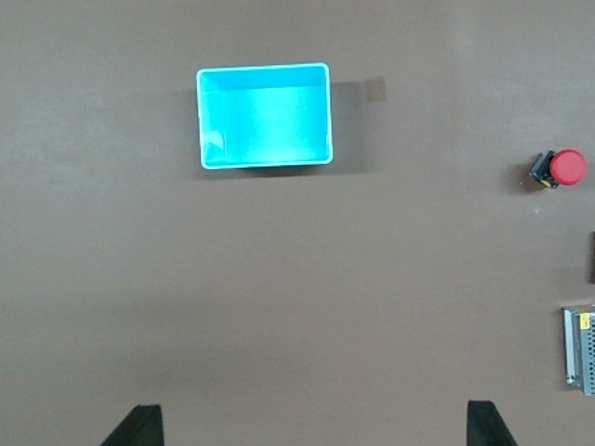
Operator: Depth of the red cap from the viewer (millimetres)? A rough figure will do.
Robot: Approximately 548 mm.
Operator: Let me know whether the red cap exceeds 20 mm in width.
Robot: Yes.
